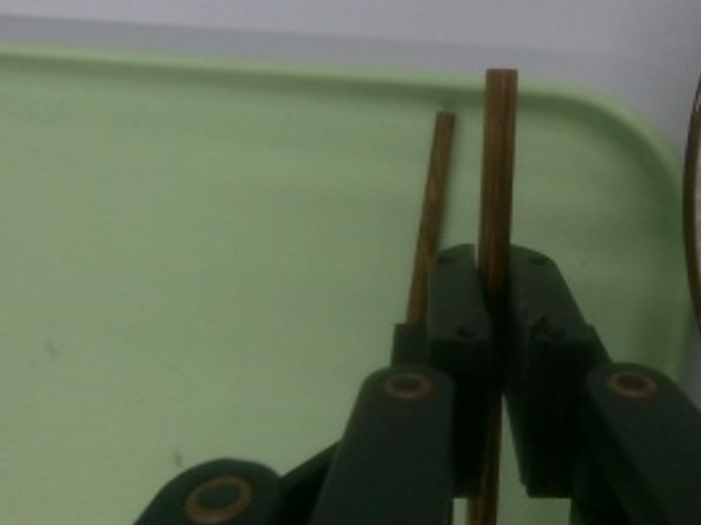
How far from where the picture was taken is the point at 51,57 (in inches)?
6.93

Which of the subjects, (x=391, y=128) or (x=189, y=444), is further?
(x=189, y=444)

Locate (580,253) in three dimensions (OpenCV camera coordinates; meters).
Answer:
(0.057, -0.002, 0.137)

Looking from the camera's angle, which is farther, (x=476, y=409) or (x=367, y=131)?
(x=367, y=131)

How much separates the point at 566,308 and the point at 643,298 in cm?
6.9

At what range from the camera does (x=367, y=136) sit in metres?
0.15

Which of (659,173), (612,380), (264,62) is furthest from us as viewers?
(264,62)

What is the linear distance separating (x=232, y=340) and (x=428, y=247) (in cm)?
6.5

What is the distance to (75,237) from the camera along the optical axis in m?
0.19

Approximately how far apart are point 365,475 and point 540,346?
29 mm

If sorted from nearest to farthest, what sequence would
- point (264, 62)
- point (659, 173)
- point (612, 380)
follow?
point (612, 380), point (659, 173), point (264, 62)

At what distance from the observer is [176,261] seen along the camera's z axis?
0.17m

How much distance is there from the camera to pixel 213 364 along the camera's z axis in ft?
0.58

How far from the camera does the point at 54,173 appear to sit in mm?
185

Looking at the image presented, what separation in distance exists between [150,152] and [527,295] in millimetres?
126

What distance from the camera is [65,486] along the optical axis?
0.679 feet

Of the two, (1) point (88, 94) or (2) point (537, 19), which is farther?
(1) point (88, 94)

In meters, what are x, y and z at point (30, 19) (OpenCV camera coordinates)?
(-0.091, -0.070, 0.180)

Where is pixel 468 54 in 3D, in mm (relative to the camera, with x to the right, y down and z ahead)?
(29, -51, 138)

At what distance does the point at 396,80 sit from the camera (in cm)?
14.5

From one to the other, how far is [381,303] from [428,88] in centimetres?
5.7

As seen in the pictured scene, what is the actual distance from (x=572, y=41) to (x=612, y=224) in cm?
4.5

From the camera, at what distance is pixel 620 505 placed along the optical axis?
60 millimetres
